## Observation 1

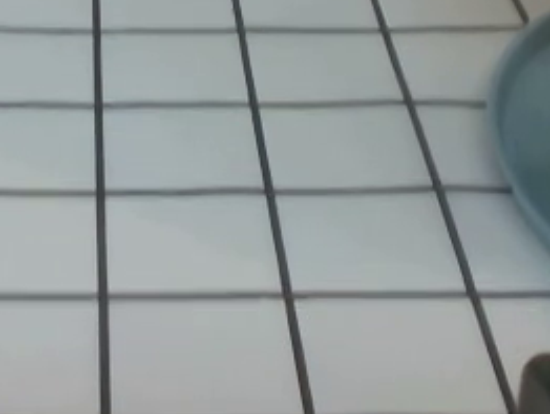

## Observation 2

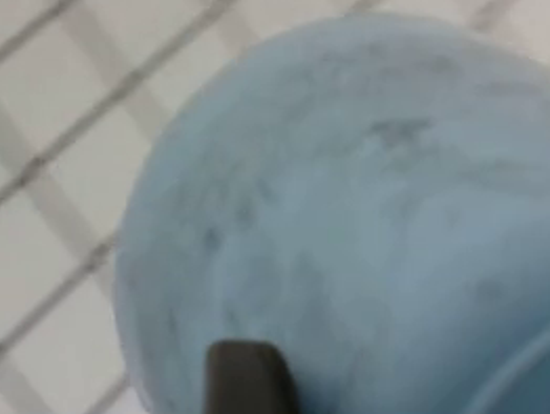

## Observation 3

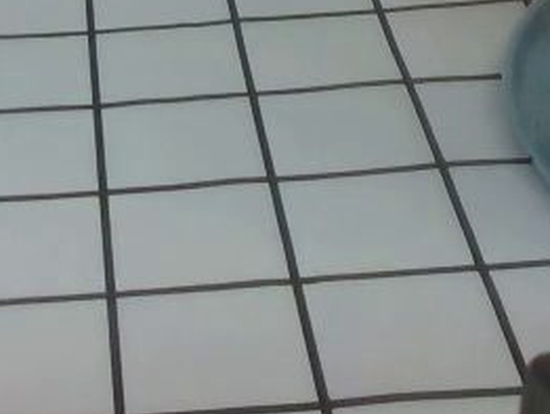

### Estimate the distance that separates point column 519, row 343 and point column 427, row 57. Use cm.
12.2 centimetres.

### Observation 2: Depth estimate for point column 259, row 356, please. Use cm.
11.1 centimetres.

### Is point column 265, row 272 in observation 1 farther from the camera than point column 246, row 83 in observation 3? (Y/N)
N.

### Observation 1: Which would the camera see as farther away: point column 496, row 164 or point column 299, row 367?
Point column 496, row 164.

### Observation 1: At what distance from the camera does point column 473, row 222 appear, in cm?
38.1 centimetres.

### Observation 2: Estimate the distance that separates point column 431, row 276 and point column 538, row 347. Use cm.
1.2 centimetres.

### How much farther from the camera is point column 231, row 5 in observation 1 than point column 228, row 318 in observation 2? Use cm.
32.1 centimetres.

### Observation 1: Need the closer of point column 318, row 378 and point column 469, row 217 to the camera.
Point column 318, row 378.

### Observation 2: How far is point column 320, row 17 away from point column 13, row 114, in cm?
14.5 centimetres.

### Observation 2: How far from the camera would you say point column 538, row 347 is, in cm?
9.9 centimetres.

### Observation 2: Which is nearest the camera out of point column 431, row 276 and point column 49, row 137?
Point column 431, row 276.

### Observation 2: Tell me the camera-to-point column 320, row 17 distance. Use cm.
53.6 centimetres.

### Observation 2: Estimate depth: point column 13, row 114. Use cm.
46.2 centimetres.

